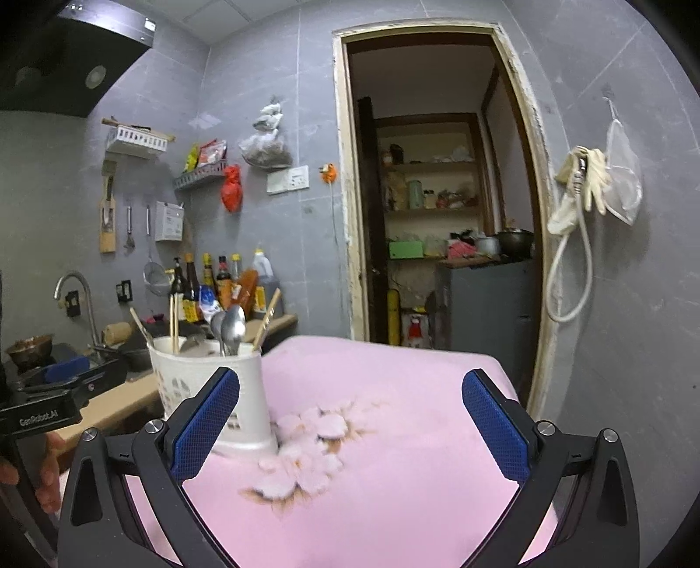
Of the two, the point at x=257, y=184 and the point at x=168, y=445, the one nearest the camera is the point at x=168, y=445.
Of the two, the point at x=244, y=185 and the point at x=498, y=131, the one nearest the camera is the point at x=244, y=185.
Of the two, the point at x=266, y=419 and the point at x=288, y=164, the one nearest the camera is the point at x=266, y=419.
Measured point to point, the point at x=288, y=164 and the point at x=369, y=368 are 0.80 m apart.
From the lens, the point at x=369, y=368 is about 0.48 m away.
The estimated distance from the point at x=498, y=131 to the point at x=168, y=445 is 2.08 m.
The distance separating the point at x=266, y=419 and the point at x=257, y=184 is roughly 0.94 m.
